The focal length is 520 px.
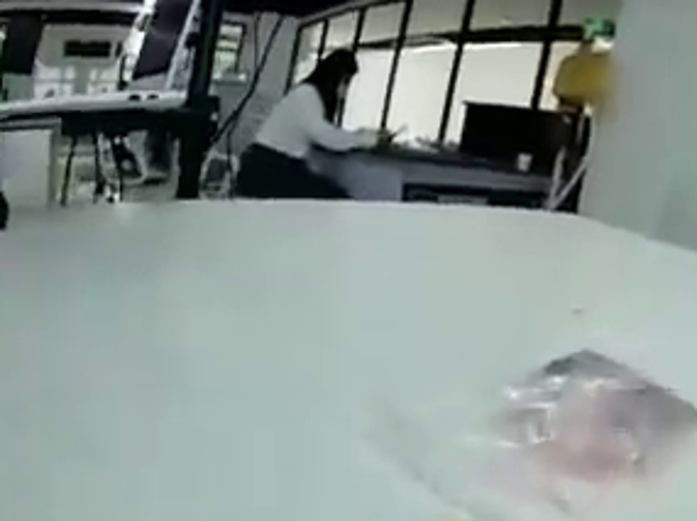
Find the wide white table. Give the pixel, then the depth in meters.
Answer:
(145,424), 0.195 meters

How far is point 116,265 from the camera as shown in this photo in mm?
398

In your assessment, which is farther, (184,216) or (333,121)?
(333,121)

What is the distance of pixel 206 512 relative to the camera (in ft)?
0.492

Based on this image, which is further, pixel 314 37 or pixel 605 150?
pixel 314 37

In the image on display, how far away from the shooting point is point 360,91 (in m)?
5.551

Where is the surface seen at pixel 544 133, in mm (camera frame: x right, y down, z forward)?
(1005, -695, 2574)

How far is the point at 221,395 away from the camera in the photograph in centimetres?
22.4

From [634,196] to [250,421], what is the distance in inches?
104.62

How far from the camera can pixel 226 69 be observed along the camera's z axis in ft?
18.099

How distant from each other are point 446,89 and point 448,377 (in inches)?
181.32

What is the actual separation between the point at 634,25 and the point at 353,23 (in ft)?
12.802

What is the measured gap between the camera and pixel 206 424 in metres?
0.201

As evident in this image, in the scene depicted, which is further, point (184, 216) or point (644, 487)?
point (184, 216)

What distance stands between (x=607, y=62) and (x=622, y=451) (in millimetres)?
2612

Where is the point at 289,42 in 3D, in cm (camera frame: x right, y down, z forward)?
(-84.5, -248.0, 571.3)

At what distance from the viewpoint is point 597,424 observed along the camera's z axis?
183mm

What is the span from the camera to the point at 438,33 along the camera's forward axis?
4595 mm
